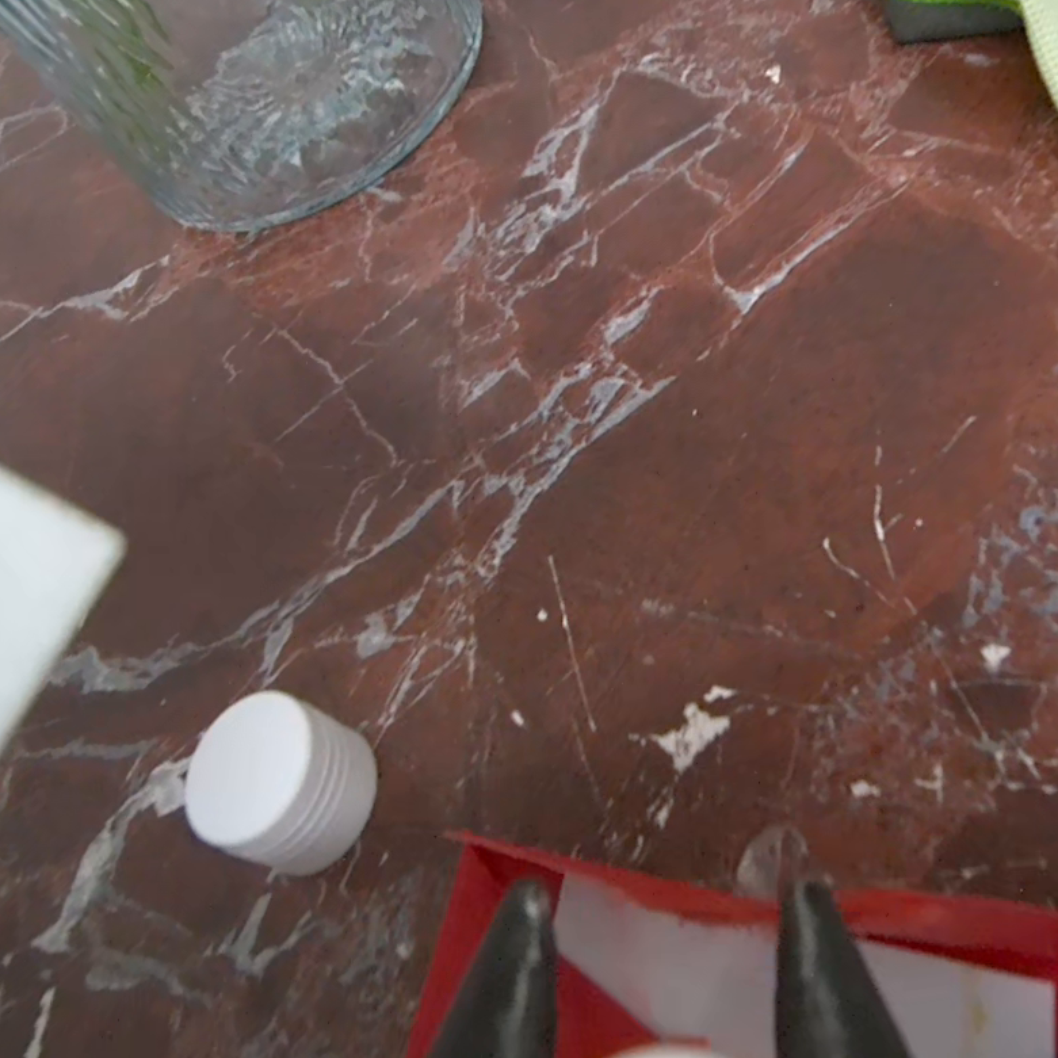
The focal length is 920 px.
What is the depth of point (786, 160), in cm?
22.9
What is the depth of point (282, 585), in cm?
20.0
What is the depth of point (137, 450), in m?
0.236
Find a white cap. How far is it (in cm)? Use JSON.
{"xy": [278, 778], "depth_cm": 15.0}
